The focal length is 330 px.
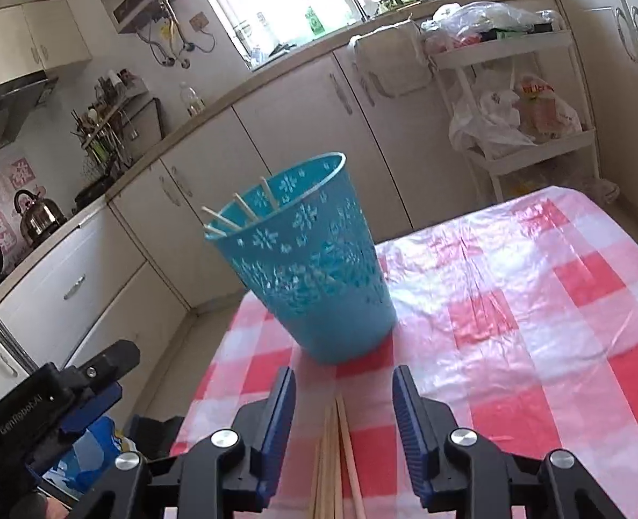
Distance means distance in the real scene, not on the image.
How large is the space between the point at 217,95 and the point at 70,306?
3.798 feet

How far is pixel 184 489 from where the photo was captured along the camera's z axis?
0.184 ft

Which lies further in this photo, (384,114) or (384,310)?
(384,114)

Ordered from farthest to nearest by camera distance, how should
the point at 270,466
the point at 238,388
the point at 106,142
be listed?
the point at 106,142 → the point at 238,388 → the point at 270,466

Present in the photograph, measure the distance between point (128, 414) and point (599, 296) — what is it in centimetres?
139.6

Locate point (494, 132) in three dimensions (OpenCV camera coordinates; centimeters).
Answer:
(40.2, -31.2, 66.1)

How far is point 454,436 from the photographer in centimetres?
7.1

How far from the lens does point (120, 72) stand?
1.372m

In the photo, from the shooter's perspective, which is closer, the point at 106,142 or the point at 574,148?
the point at 574,148

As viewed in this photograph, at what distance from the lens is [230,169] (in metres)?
1.118

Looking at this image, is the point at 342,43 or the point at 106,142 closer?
the point at 342,43

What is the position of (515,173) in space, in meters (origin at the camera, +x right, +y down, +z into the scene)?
(0.542, -0.255, 0.789)

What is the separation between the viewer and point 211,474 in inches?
2.42

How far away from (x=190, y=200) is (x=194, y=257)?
27.2 centimetres

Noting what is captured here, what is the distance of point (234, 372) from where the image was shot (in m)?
0.353

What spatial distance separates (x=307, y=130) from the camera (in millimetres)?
1003

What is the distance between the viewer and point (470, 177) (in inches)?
38.36

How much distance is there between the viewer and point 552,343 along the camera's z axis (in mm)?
194

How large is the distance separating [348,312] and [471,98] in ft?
2.091

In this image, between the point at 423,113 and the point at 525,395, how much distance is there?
0.911 meters

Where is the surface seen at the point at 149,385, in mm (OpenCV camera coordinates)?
(-718, 499, 1177)

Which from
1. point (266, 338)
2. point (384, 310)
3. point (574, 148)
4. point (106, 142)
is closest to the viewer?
point (384, 310)

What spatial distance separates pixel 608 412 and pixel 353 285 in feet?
0.688
